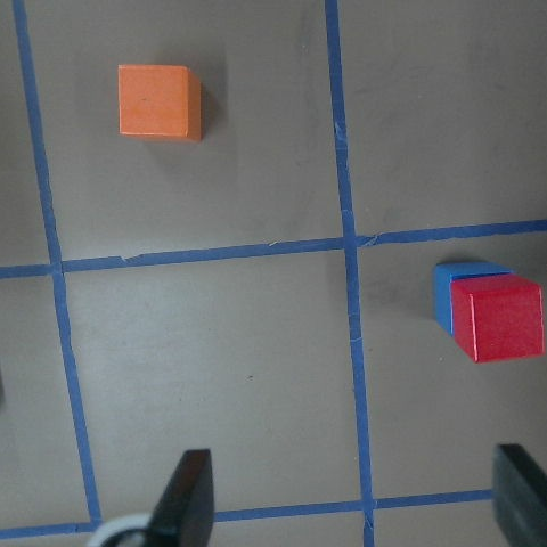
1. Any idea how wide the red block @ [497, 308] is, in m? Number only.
0.059
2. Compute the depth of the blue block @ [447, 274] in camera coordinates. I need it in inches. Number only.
16.0
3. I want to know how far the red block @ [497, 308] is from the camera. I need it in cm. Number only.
35.2
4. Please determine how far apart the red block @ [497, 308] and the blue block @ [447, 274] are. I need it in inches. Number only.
2.5
